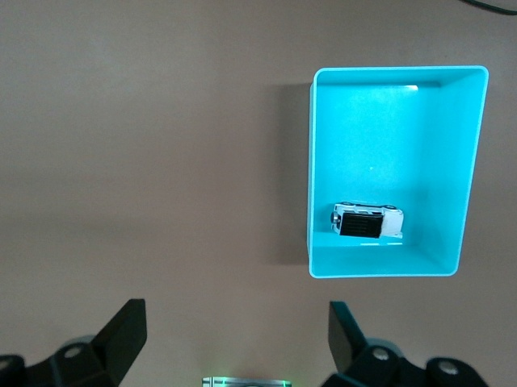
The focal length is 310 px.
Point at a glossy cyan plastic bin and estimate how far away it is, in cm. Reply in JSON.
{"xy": [393, 135], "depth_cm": 54.8}
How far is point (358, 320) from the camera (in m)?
0.642
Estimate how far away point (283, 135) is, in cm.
55.2
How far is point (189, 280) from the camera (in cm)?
62.2
